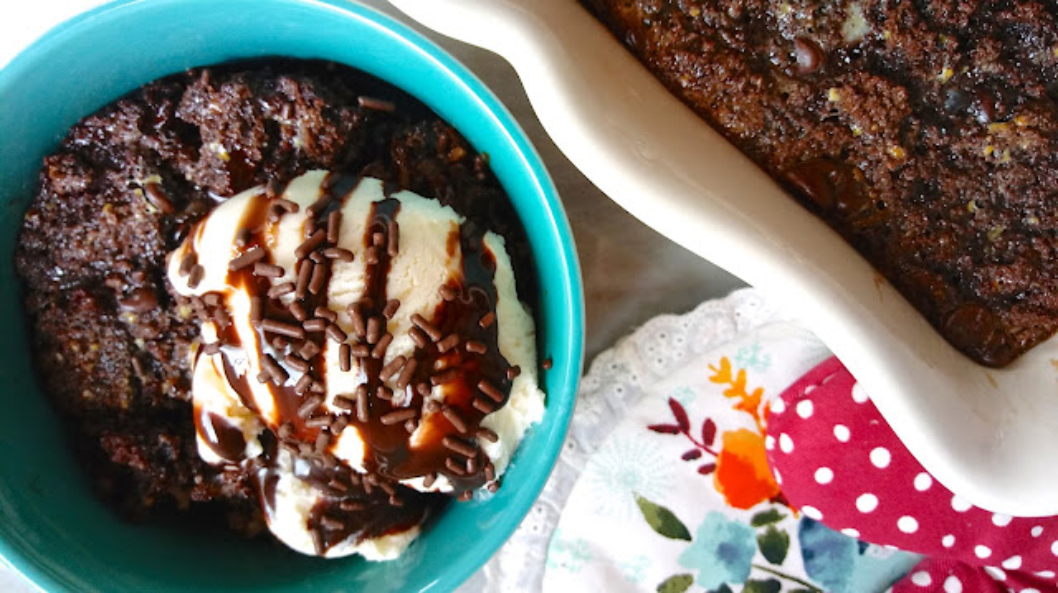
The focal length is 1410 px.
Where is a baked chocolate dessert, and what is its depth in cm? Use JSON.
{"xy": [164, 327], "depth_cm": 32.5}
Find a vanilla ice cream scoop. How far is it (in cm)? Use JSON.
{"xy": [354, 357], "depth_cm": 30.1}
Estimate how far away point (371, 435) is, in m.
0.304
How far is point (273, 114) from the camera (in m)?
0.313
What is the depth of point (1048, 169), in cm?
29.0
